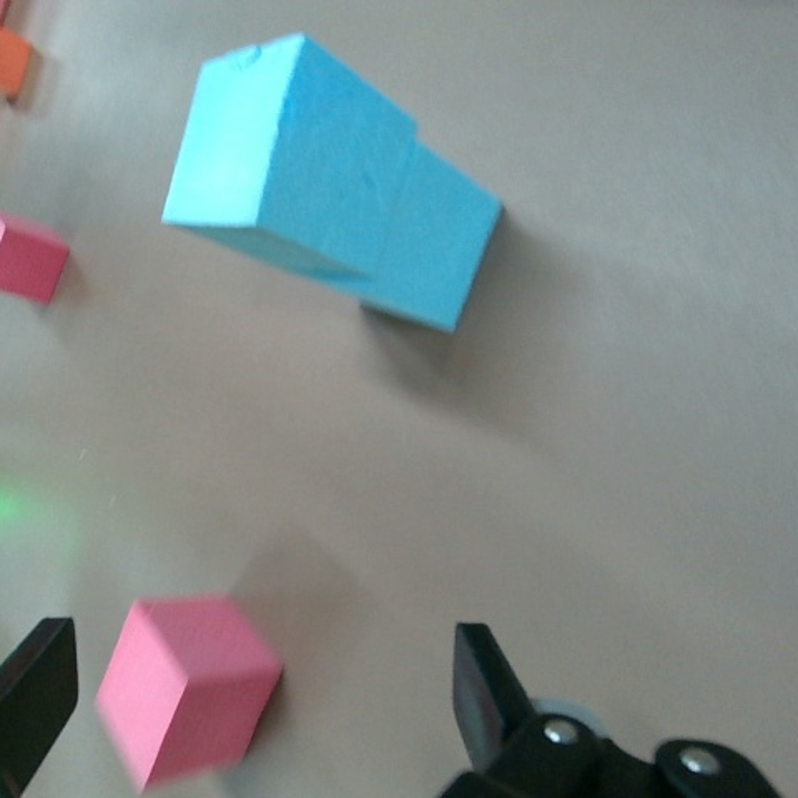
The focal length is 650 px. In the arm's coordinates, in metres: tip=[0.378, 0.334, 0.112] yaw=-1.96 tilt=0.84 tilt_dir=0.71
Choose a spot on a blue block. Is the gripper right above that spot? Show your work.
Blue block: pixel (293, 162)
Where the gripper would land: (502, 604)
Offset right in the picture ≈ 0.003 m
Offset up in the picture ≈ 0.138 m
Picture right, in the arm's axes = (cos(yaw), sin(yaw)) = (cos(-1.96), sin(-1.96)) = (-0.379, -0.925)
Picture up, in the arm's axes = (-sin(yaw), cos(yaw)) = (0.925, -0.379)
Move = offset right × picture right + offset up × picture up = 0.003 × (-0.379, -0.925) + 0.138 × (0.925, -0.379) = (0.127, -0.055) m
Goal = tip + move = (0.378, 0.334) + (0.127, -0.055) = (0.505, 0.279) m
Distance to move = √(0.127² + (-0.055)²) = 0.138 m
Lined up (within 0.02 m)? 0.138 ≥ 0.02, so no
